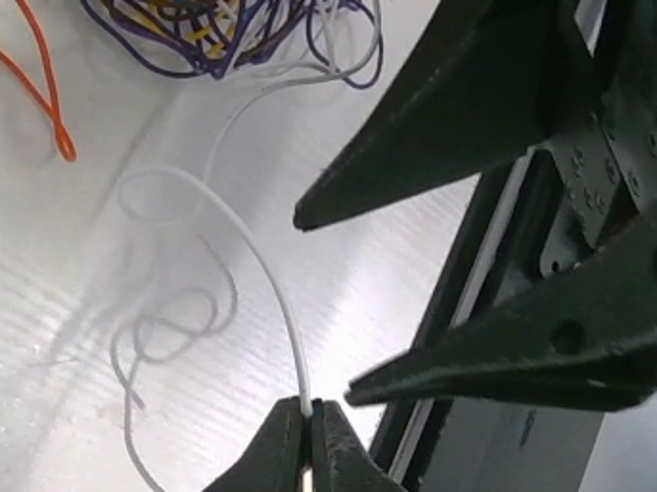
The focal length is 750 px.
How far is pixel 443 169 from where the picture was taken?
226 millimetres

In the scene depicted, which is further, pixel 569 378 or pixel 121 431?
pixel 121 431

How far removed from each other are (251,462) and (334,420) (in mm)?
25

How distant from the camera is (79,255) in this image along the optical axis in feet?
0.771

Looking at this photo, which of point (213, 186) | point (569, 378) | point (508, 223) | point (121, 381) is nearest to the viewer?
point (569, 378)

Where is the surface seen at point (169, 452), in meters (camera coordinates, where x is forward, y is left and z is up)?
(0.257, 0.056, -0.073)

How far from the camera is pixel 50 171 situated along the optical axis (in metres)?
0.229

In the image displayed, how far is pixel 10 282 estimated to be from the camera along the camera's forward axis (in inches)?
8.70

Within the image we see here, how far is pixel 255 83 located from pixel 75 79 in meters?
0.067

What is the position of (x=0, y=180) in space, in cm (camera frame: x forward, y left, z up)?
(21.9, 9.5, 1.9)

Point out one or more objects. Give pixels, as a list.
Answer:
- white wire (274,278)

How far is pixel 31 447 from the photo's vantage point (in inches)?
8.87

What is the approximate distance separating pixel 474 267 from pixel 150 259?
171 mm

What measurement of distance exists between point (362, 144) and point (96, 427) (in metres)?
0.125

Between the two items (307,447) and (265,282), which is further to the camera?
(265,282)

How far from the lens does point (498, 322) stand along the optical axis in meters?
0.174

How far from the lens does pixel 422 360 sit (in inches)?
7.49

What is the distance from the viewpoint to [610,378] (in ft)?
0.610
